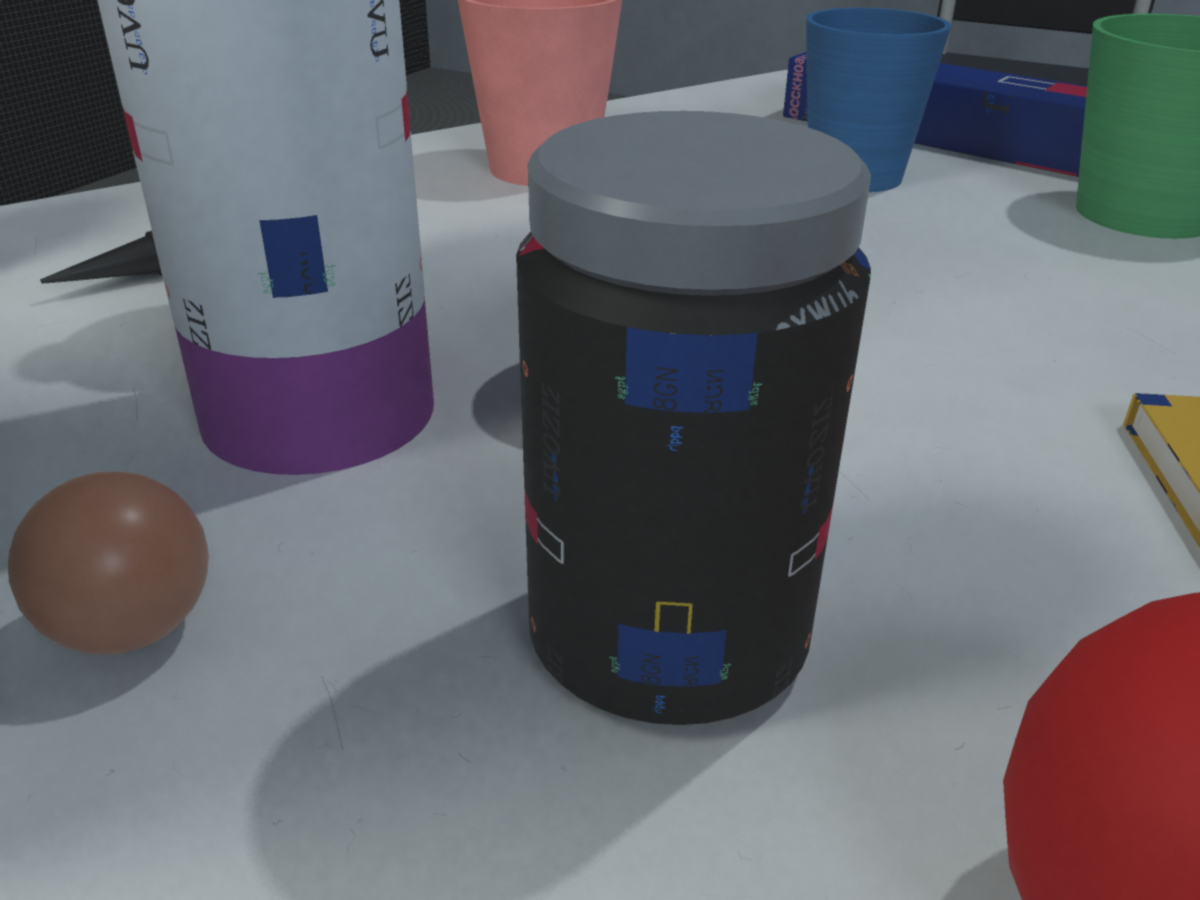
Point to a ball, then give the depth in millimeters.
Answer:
(108, 562), 225 millimeters

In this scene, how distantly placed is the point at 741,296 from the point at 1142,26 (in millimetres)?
442

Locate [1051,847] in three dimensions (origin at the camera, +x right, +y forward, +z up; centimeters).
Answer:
(6.8, 15.7, -6.0)

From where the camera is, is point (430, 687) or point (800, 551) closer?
point (800, 551)

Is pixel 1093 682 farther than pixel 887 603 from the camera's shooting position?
No

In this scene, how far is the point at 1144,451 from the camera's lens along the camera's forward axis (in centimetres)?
32.8

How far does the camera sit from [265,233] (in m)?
0.272

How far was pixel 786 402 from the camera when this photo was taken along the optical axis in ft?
0.607

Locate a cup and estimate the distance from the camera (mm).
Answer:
[872,82], 499 mm

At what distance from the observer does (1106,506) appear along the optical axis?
30.5 centimetres

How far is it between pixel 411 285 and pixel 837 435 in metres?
0.156

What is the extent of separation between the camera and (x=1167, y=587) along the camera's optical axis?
0.901 feet

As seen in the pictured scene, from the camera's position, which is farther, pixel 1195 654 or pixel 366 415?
pixel 366 415

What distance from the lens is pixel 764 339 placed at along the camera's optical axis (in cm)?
17.6

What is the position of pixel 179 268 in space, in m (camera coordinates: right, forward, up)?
(-0.116, 0.286, 0.050)

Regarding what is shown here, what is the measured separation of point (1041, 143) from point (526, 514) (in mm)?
460

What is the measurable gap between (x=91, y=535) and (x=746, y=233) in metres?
0.156

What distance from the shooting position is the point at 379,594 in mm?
269

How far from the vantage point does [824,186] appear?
17.7 cm
